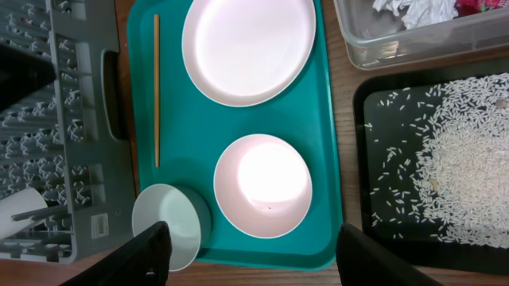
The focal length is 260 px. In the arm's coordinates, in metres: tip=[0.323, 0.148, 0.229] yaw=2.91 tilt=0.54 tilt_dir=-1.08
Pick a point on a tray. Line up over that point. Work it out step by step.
Tray: pixel (202, 124)
Spot straight below the gripper: (324, 166)
Gap right in the picture ≈ -0.175 m
Gap up in the picture ≈ 0.052 m
Picture right, in the arm's axes = (cos(yaw), sin(yaw)) = (cos(2.91), sin(2.91)) = (-0.973, 0.230)
Picture up, in the arm's axes = (-sin(yaw), cos(yaw)) = (-0.230, -0.973)
Move = gap right · picture right + gap up · picture up = -0.175 · (-0.973, 0.230) + 0.052 · (-0.230, -0.973) = (0.158, -0.091) m
Goal = tip + move = (0.323, 0.148) + (0.158, -0.091) = (0.481, 0.057) m
Length of the move = √(0.158² + (-0.091)²) = 0.182 m
Lined up already (within 0.02 m)? 0.182 ≥ 0.02, so no
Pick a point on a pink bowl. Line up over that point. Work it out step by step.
Pink bowl: pixel (262, 178)
Spot straight below the gripper: (324, 166)
Gap right in the picture ≈ -0.077 m
Gap up in the picture ≈ -0.019 m
Picture right, in the arm's axes = (cos(yaw), sin(yaw)) = (cos(2.91), sin(2.91)) = (-0.973, 0.230)
Picture up, in the arm's axes = (-sin(yaw), cos(yaw)) = (-0.230, -0.973)
Move = gap right · picture right + gap up · picture up = -0.077 · (-0.973, 0.230) + (-0.019) · (-0.230, -0.973) = (0.079, 0.001) m
Goal = tip + move = (0.323, 0.148) + (0.079, 0.001) = (0.402, 0.149) m
Length of the move = √(0.079² + 0.001²) = 0.079 m
Lined up already (within 0.02 m)? 0.079 ≥ 0.02, so no
